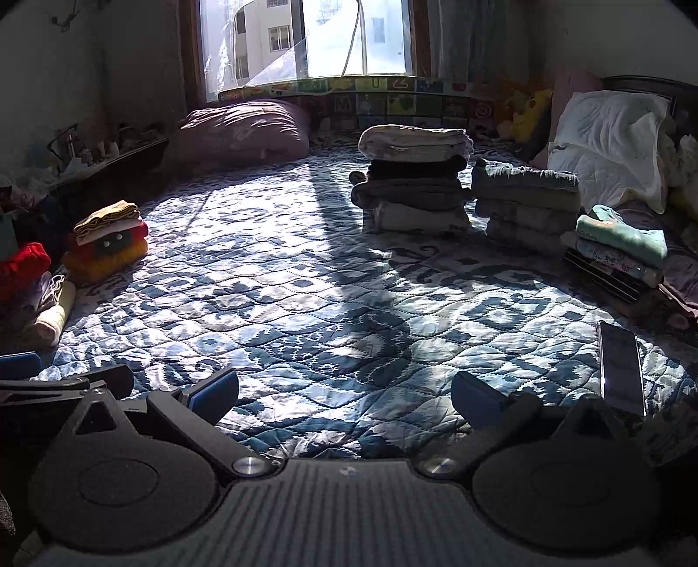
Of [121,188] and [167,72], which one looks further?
[167,72]

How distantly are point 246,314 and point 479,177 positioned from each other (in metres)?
0.51

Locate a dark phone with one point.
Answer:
(621,370)

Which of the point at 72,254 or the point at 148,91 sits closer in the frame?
the point at 72,254

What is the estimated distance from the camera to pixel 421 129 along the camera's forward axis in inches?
24.12

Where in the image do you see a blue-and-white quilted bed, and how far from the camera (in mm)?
(331, 305), 467 mm

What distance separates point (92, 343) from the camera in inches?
15.79

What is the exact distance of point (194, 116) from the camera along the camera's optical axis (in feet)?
4.27

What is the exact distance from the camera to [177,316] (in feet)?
1.50

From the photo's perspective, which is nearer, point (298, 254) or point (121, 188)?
point (298, 254)

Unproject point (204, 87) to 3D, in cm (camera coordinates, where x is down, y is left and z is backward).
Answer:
(-131.3, 89.1, -161.2)

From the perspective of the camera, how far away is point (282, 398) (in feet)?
1.11

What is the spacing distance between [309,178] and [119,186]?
43.09 inches

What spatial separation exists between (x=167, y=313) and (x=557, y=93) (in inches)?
67.68

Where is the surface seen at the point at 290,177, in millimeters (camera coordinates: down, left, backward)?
(-429, 199, -1127)

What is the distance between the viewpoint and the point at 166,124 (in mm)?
1727

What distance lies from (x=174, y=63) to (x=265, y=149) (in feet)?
3.76

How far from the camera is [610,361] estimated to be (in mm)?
315

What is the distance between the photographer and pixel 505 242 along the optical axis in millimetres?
607
